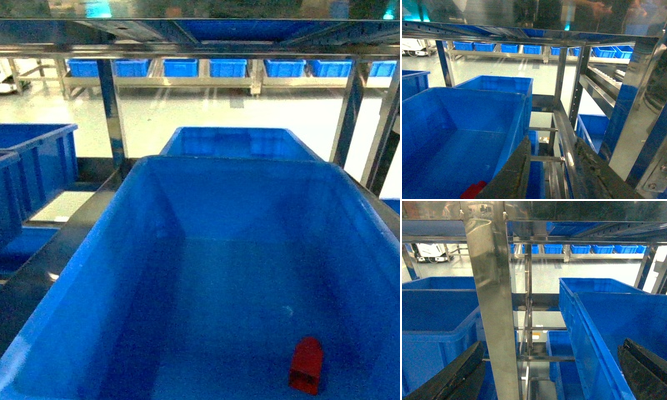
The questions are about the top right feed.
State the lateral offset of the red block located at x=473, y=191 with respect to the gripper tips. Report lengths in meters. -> 0.151 m to the left.
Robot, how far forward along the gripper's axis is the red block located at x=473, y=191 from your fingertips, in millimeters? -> 139 mm.
